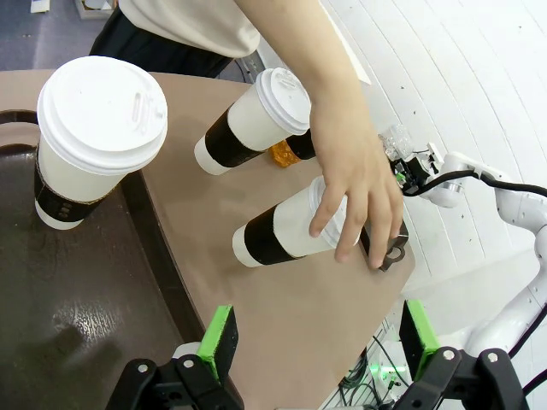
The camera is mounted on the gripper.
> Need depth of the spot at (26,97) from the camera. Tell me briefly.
Depth: 26.7 centimetres.
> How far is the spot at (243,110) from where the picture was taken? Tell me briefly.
Roughly 34.6 centimetres.
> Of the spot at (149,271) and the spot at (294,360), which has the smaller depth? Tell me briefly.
The spot at (149,271).
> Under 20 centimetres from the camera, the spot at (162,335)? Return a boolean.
false
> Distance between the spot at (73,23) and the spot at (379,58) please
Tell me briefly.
Best guess: 160.6 centimetres.
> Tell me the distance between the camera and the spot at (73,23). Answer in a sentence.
It's 119.6 centimetres away.
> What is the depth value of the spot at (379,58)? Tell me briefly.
130.0 centimetres.
